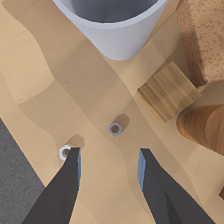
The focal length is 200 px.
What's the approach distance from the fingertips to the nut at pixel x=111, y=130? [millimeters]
around 59 mm

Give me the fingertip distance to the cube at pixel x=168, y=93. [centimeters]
around 7.5 cm

